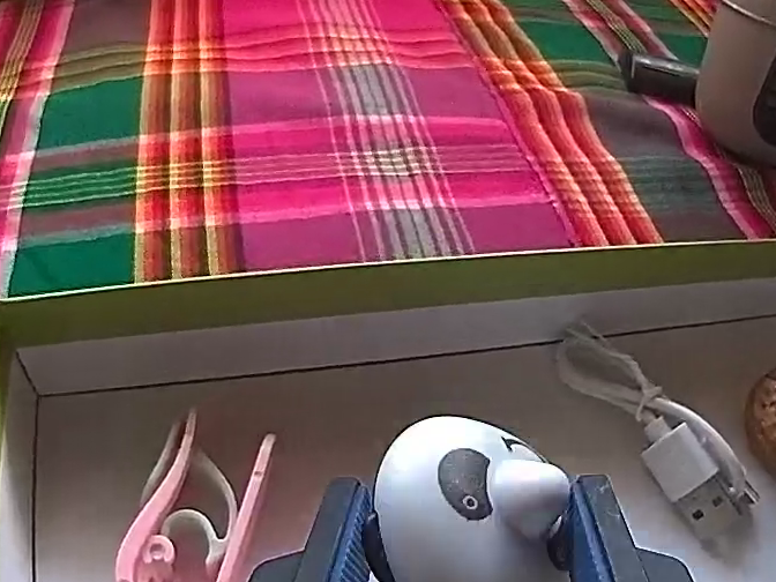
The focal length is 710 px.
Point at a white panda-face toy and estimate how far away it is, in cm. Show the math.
Position in the image: (468, 502)
Edge pixels: (375, 520), (548, 544)
Apparent span = sqrt((548 - 375)^2 + (544 - 520)^2) = 175 px
True span: about 2.9 cm
Distance = focal length * true span / apparent span = 710 * 2.9 / 175 = 11.8 cm
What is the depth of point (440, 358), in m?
0.173
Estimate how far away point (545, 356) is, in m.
0.180
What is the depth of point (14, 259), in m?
0.167
